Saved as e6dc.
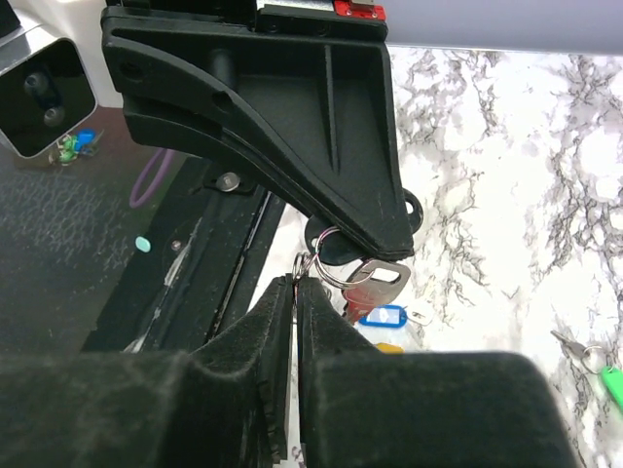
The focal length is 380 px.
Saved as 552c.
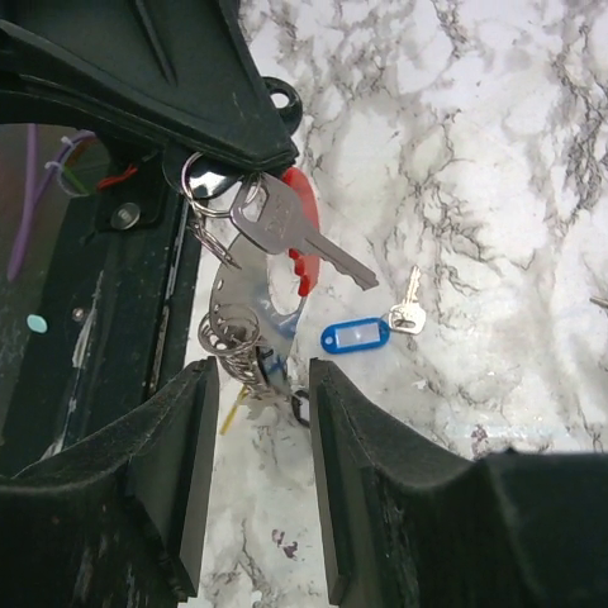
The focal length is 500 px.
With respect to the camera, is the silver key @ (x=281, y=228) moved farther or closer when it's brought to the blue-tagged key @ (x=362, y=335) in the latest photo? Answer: farther
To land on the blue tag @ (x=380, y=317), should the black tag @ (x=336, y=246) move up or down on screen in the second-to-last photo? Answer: down
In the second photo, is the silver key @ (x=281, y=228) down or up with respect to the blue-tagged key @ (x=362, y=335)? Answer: up
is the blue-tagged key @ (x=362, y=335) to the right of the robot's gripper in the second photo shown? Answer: yes
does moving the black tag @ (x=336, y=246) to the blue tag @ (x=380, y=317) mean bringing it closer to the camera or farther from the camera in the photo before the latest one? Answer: farther
